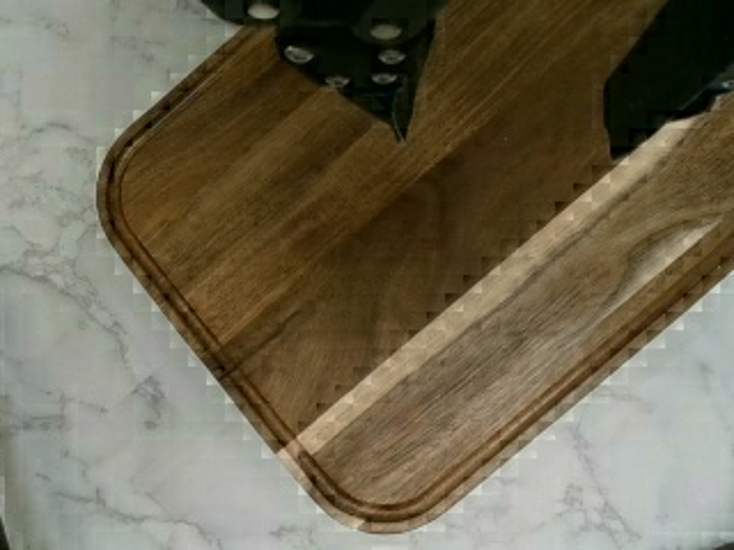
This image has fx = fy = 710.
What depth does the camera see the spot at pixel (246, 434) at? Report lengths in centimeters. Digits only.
44.6
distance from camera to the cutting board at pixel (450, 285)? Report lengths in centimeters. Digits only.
42.3
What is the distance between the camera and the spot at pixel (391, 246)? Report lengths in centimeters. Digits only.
42.8
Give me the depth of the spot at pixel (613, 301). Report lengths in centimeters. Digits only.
41.3
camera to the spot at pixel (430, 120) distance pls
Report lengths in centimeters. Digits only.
42.9
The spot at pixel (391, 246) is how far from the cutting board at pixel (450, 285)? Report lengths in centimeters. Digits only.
4.3
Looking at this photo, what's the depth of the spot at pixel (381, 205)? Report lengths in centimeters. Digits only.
43.0
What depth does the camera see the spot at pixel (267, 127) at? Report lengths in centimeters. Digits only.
44.2
